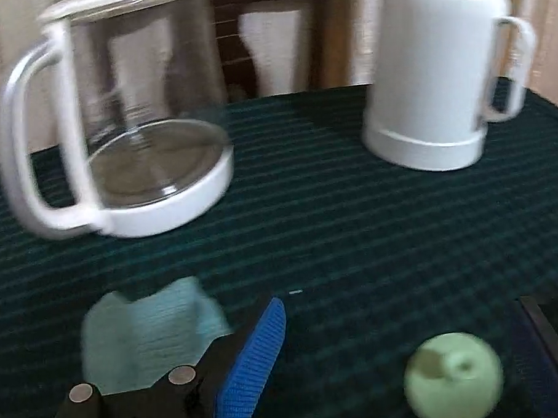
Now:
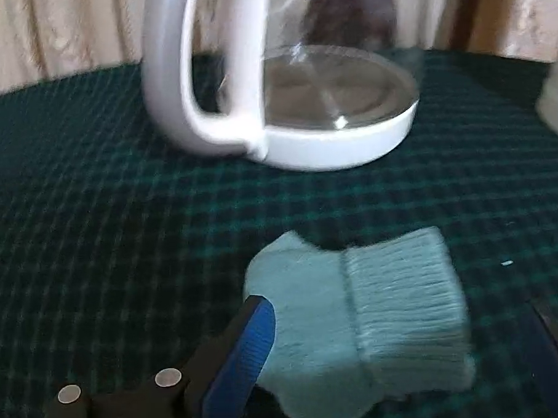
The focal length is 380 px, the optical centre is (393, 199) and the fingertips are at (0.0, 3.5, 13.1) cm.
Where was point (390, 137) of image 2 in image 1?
[207, 194]
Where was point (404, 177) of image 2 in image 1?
[217, 230]
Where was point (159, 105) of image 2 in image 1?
[16, 208]
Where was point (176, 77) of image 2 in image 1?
[21, 186]
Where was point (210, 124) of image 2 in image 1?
[58, 215]
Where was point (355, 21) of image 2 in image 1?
[167, 99]
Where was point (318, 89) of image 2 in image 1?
[149, 164]
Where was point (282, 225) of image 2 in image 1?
[115, 288]
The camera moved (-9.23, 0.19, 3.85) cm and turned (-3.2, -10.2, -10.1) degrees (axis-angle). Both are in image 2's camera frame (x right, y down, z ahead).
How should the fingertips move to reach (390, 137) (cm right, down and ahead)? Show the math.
Match in image 1: (207, 194)
Lens distortion: too large to triangulate
Estimated depth ≈ 25.1 cm
Right of the camera = (x − centre x) × depth / focal length = (390 − 393) × 25.1 / 380 = -0.2 cm
Down from the camera = (y − centre y) × depth / focal length = (137 − 199) × 25.1 / 380 = -4.1 cm
Offset = (right, down, depth) − fingertips = (-0.2, -4.1, 25.1) − (0.0, 3.5, 13.1) = (-0.2, -7.6, 12.0) cm
Between the fingers? no
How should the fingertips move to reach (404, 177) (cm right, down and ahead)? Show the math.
Match in image 1: (217, 230)
Lens distortion: too large to triangulate
Estimated depth ≈ 24.8 cm
Right of the camera = (x − centre x) × depth / focal length = (404 − 393) × 24.8 / 380 = 0.7 cm
Down from the camera = (y − centre y) × depth / focal length = (177 − 199) × 24.8 / 380 = -1.4 cm
Offset = (right, down, depth) − fingertips = (0.7, -1.4, 24.8) − (0.0, 3.5, 13.1) = (0.7, -4.9, 11.7) cm
Between the fingers? no
